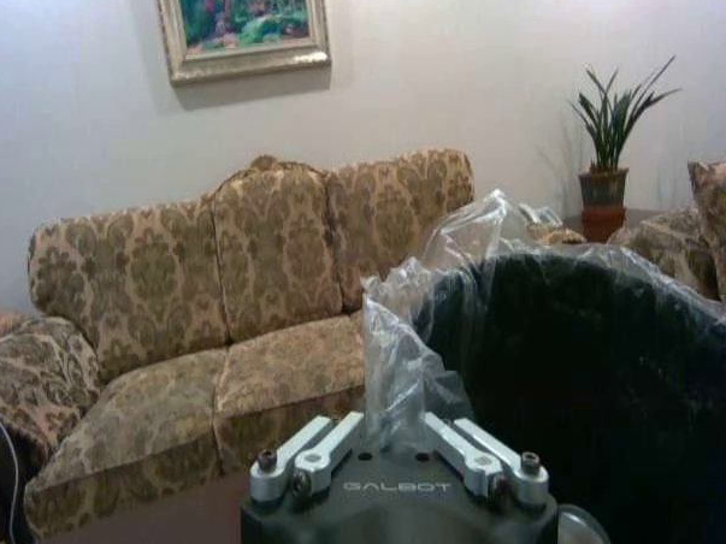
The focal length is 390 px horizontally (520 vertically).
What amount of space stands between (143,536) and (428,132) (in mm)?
1970

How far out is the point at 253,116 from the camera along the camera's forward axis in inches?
79.75

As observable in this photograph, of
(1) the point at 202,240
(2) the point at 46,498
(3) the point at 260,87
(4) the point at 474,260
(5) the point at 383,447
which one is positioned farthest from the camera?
(3) the point at 260,87

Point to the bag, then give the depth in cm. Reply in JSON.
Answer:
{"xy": [395, 371], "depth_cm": 22.8}

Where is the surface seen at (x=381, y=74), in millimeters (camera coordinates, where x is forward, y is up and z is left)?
(2159, 816, -96)

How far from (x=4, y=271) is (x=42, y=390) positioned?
847mm

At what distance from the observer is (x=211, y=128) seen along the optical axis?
6.506 ft

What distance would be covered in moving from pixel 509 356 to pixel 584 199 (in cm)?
243.8

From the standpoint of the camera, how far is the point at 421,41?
2191mm

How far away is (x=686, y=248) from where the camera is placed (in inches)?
48.94

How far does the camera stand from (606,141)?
227.9cm

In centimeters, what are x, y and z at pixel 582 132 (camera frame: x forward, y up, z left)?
(251.9, 67.3, -141.0)

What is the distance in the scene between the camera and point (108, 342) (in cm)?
164.5

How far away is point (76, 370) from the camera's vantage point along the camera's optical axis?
59.41 inches

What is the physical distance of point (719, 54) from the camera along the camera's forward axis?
2.69 meters

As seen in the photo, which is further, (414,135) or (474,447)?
(414,135)

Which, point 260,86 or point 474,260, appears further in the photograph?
point 260,86

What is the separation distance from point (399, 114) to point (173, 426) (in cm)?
163.1
